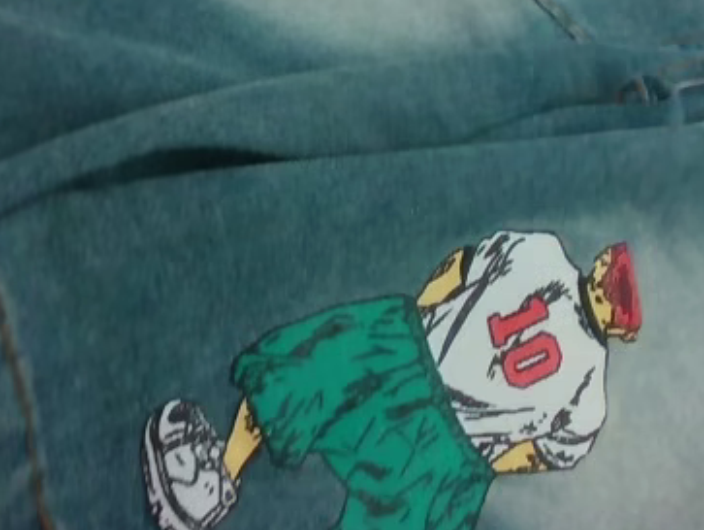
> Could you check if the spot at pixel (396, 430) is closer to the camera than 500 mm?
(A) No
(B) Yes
(B)
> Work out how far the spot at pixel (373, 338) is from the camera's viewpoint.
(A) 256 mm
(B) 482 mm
(A)
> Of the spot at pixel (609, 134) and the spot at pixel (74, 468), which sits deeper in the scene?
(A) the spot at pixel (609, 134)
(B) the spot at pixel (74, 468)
(A)
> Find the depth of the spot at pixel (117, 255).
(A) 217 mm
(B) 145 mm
(A)
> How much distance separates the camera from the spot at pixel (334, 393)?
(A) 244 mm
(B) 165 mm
(A)
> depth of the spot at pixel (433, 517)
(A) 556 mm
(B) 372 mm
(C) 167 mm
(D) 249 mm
(D)
